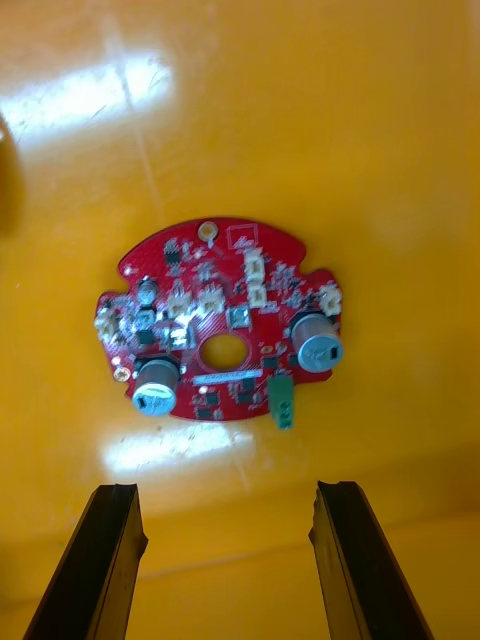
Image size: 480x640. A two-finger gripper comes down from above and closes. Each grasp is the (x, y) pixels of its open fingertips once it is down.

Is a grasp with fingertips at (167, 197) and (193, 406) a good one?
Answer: Yes

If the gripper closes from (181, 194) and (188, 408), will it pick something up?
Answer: Yes

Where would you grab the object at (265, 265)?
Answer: [[270, 426], [309, 215]]

